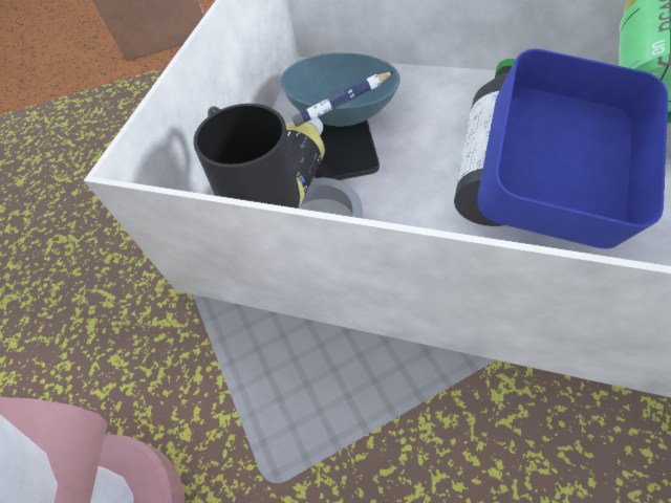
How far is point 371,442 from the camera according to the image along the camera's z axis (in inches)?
14.98

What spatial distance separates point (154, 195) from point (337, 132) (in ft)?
0.96

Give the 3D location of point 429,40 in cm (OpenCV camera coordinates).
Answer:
(12.1, -27.3, 60.3)

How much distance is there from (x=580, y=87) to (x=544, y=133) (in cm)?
5.4

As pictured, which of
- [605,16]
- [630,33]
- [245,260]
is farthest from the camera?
[605,16]

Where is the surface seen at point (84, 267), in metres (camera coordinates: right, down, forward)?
(-0.277, 0.018, 0.515)

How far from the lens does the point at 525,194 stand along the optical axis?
0.41 m

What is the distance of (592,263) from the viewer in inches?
10.26

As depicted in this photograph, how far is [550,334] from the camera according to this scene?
1.121ft

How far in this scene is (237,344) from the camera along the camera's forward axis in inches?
17.41

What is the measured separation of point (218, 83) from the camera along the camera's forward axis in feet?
1.60

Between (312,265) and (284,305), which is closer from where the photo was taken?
(312,265)

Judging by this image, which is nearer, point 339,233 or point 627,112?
point 339,233

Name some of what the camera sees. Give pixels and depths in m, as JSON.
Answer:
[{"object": "bowl", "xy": [334, 79], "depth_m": 0.604}, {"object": "mug", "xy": [245, 144], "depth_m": 0.408}, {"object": "marker", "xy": [340, 99], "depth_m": 0.469}, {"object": "tray", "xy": [576, 150], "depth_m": 0.428}]

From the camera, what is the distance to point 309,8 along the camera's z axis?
24.10 inches

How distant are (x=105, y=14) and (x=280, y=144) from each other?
1.99 metres

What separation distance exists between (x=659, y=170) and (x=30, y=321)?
0.60 metres

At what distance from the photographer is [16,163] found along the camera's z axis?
62.6 centimetres
